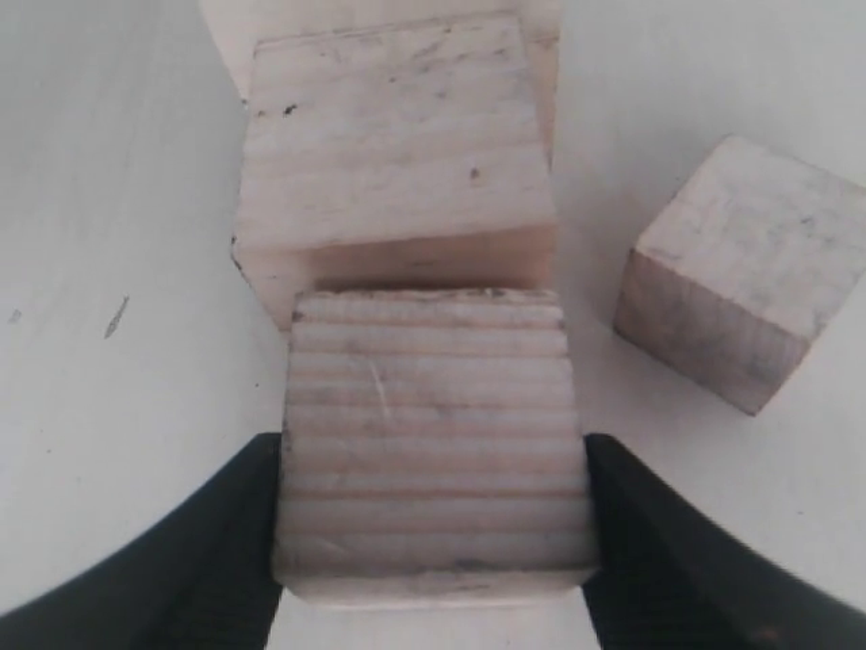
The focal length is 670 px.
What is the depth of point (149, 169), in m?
0.22
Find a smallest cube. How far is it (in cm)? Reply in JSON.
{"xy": [747, 264], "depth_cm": 13.0}
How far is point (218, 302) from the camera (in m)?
0.19
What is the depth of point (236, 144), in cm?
22.2
